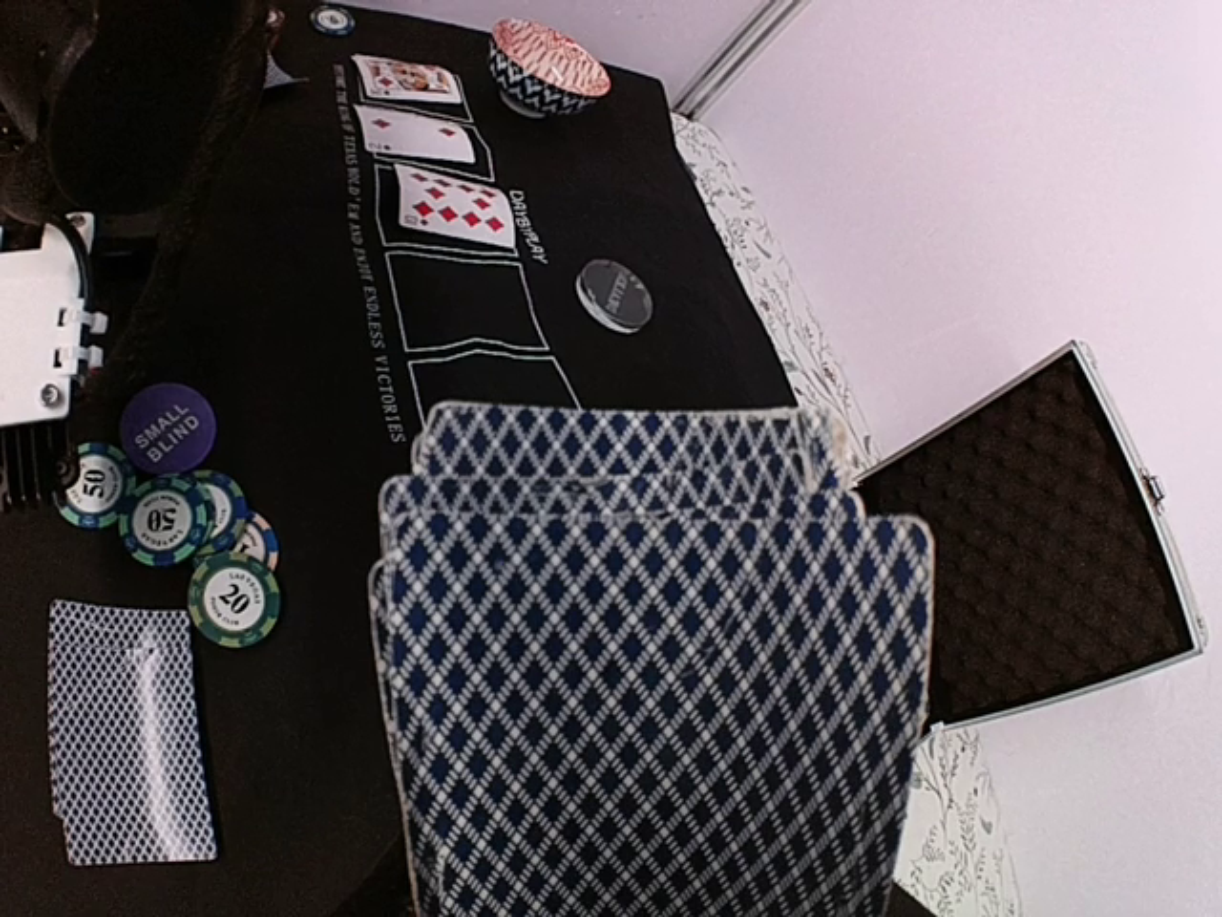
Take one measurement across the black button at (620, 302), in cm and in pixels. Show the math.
Physical size ≈ 6.1 cm
Endpoints: (584, 266), (644, 326)
Size in the image = √((644 − 584)² + (326 − 266)²) = 85 px
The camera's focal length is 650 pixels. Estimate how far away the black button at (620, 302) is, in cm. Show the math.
Distance = focal length × physical size / size in the image = 650 × 6.1 / 85 = 46.6 cm
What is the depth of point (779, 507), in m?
0.066
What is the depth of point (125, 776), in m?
0.175
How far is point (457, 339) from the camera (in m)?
0.362
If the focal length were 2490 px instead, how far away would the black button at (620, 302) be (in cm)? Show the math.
Distance = focal length × physical size / size in the image = 2490 × 6.1 / 85 = 178.7 cm
